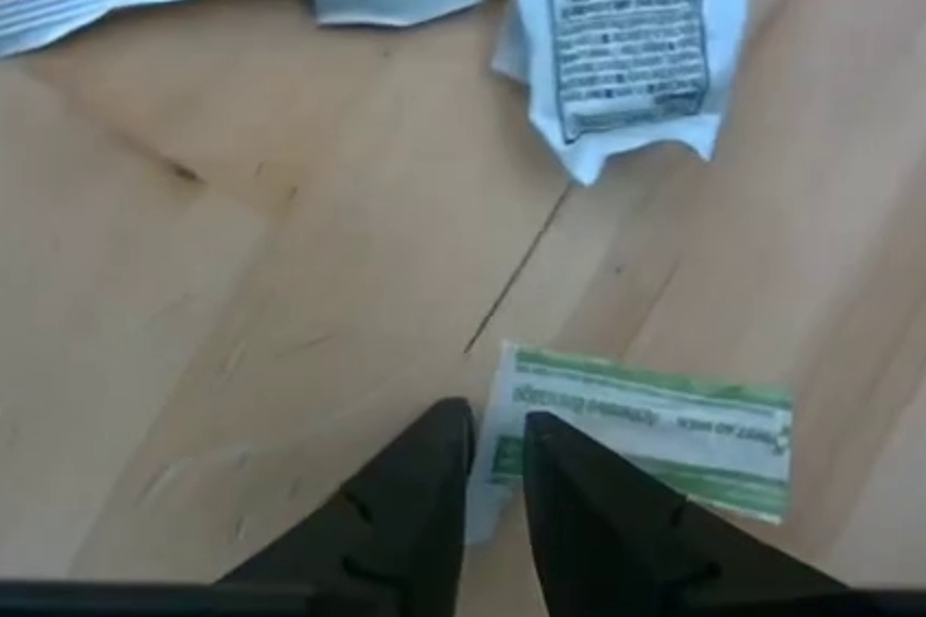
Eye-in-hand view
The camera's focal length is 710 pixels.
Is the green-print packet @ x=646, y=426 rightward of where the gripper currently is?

Yes.

